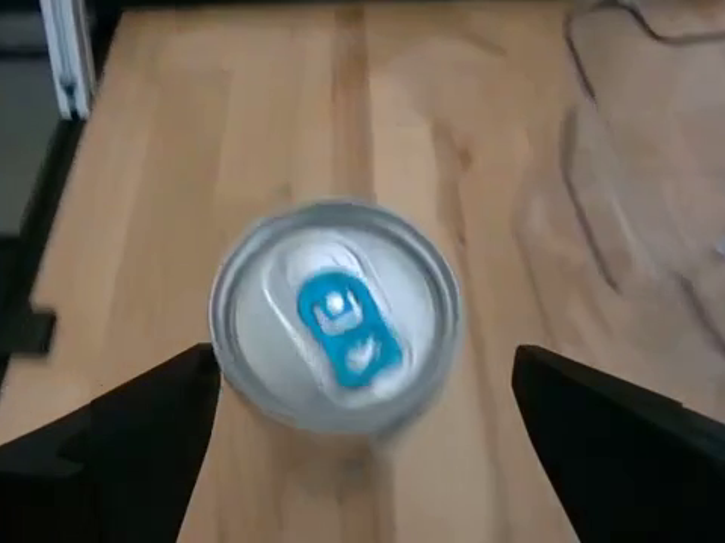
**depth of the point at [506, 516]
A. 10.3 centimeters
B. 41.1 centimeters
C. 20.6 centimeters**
C

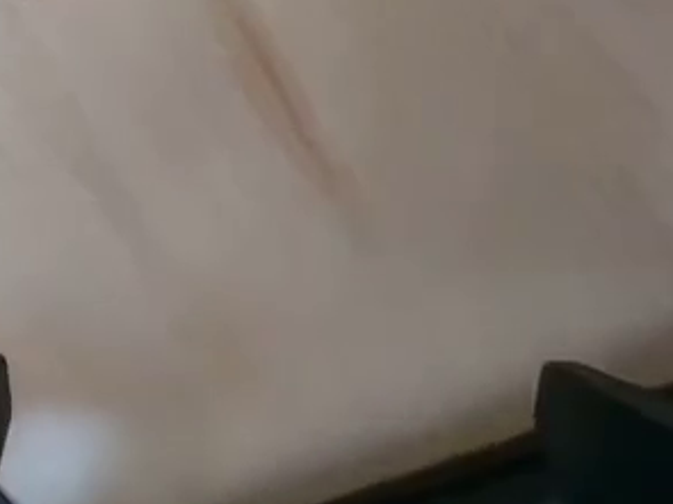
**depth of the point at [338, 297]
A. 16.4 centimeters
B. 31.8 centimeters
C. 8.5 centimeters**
A

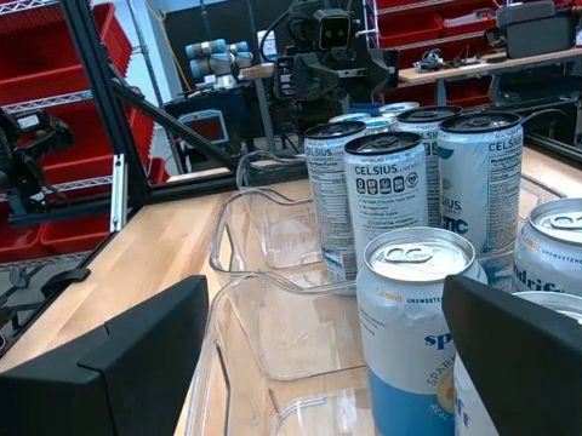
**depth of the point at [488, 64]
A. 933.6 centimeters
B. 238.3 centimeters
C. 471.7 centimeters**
B

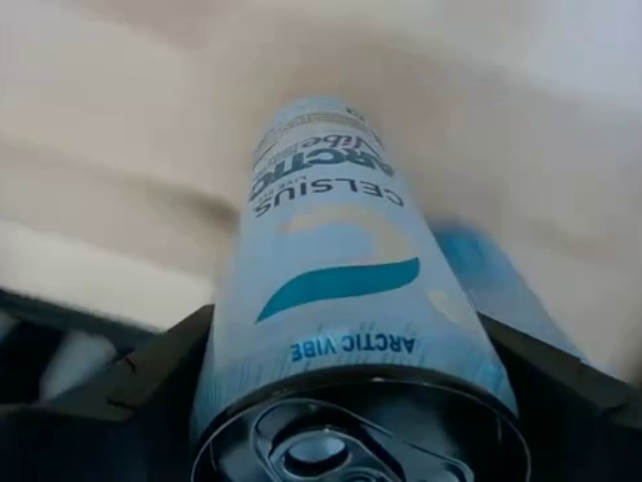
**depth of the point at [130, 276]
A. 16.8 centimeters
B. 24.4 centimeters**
B

